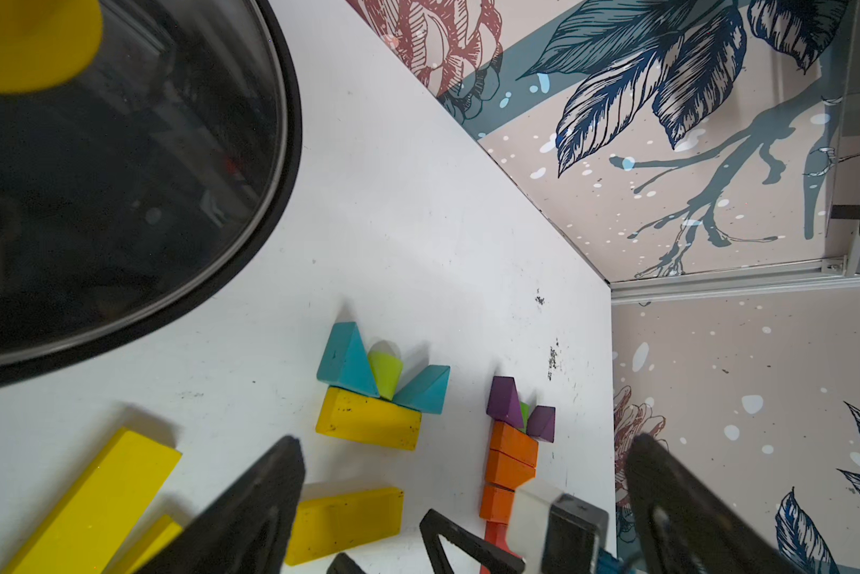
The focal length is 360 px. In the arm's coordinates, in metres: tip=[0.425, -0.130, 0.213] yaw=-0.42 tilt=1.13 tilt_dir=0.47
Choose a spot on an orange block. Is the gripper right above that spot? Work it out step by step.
Orange block: at (510, 441)
Where the gripper would land: (194, 408)
Offset right in the image: about 0.320 m
Offset up in the image: about -0.056 m
Image right, in the arm's axes = (cos(yaw), sin(yaw)) = (cos(-0.42), sin(-0.42)) = (0.913, -0.408)
Image up, in the arm's axes = (-sin(yaw), cos(yaw)) = (0.408, 0.913)
Move = offset right * image right + offset up * image up = 0.320 * (0.913, -0.408) + (-0.056) * (0.408, 0.913) = (0.269, -0.182) m
New position = tip + move = (0.425, -0.130) + (0.269, -0.182) = (0.694, -0.312) m
Length of the move = sqrt(0.269^2 + (-0.182)^2) = 0.325 m
Lined up (within 0.02 m)? 0.325 >= 0.02, so no
